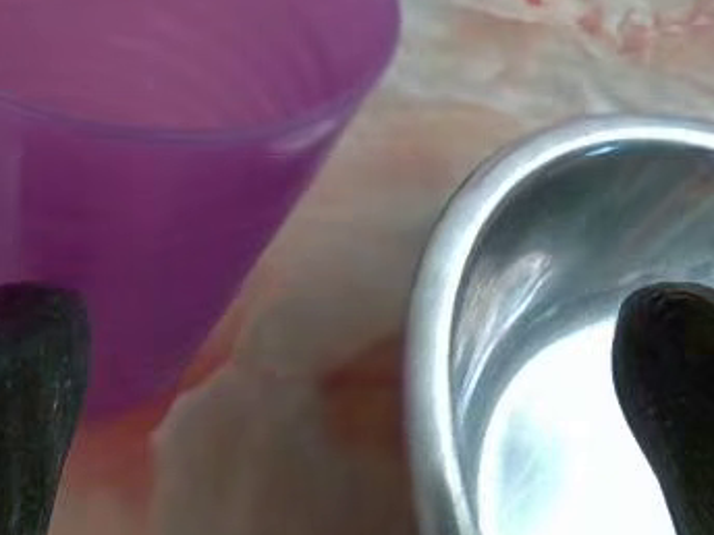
What's the camera's distance to the point at (341, 208), in cm?
=> Approx. 20.1 cm.
how far away is the point at (432, 249) from the camera in this shot
Report lengths in cm.
=> Approx. 14.6 cm.
Please tell me the depth of the point at (669, 208) as seen from the camera. Report lengths in cm.
=> Approx. 19.0 cm.
Need depth of the point at (484, 353) from the camera. Report lengths in cm.
=> Approx. 17.5 cm.
Is the point at (634, 202) or the point at (704, 415) the nearer one?
=> The point at (704, 415).
Is distance camera to the point at (596, 142) smaller than 35 cm?
=> Yes.
